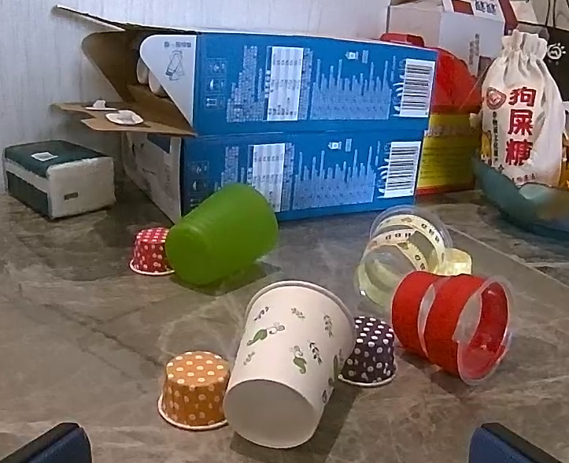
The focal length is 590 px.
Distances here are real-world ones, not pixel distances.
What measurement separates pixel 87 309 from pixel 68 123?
39.0cm

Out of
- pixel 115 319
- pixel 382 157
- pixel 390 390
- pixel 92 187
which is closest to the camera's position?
pixel 390 390

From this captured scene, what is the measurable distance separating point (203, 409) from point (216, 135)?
1.075ft

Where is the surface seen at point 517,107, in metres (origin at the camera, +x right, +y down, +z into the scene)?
(0.276, -0.152, 0.652)

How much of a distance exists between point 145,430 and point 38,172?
0.410m

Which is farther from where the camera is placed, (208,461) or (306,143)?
(306,143)

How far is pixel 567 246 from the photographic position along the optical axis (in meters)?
0.666

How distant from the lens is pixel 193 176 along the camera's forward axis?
591 millimetres

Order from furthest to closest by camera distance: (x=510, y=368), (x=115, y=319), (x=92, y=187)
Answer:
(x=92, y=187)
(x=115, y=319)
(x=510, y=368)

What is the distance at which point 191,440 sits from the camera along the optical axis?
0.319m

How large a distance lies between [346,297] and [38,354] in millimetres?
258

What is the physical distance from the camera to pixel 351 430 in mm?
337

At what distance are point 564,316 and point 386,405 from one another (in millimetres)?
238

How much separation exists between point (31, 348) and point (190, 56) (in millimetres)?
305

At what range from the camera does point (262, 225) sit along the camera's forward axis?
51.9 centimetres

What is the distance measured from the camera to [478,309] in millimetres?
372

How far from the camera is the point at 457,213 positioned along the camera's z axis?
0.739 meters

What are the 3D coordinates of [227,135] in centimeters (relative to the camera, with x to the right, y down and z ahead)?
(-5.7, -9.8, 59.2)

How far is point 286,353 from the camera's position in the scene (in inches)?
12.28

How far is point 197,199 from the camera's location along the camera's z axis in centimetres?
60.6

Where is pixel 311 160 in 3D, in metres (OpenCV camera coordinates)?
(0.030, -0.079, 0.652)

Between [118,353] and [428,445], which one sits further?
[118,353]

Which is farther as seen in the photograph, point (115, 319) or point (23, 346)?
point (115, 319)
